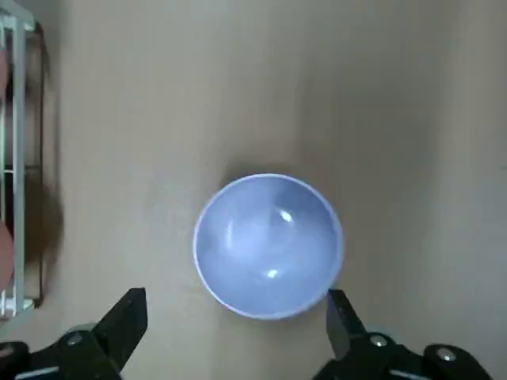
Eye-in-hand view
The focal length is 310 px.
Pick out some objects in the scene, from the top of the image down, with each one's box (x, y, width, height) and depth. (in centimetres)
white wire rack: [0, 0, 36, 317], 29.6 cm
light blue bowl: [193, 174, 150, 146], 32.0 cm
pink plate: [0, 222, 13, 69], 29.0 cm

